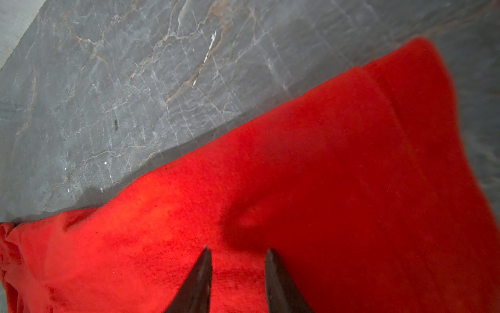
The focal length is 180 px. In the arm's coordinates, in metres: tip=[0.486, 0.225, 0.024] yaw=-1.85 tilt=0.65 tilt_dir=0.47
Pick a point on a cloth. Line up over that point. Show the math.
Cloth: at (341, 180)
Going straight down, the gripper lands at: (242, 251)
Offset right in the image ~ 0.049 m
Offset up in the image ~ 0.041 m
Image right, in the arm's axes = (cos(yaw), sin(yaw)) = (cos(-1.85), sin(-1.85)) = (-0.276, -0.961)
Image up, in the arm's axes = (-sin(yaw), cos(yaw)) = (0.961, -0.276)
Move = offset right * image right + offset up * image up = 0.049 * (-0.276, -0.961) + 0.041 * (0.961, -0.276) = (0.026, -0.058) m
New position = tip + move = (0.486, 0.225) + (0.026, -0.058) = (0.512, 0.167) m
Length of the move = sqrt(0.026**2 + (-0.058)**2) = 0.064 m
Lined up before the move (within 0.02 m)? 0.064 >= 0.02, so no
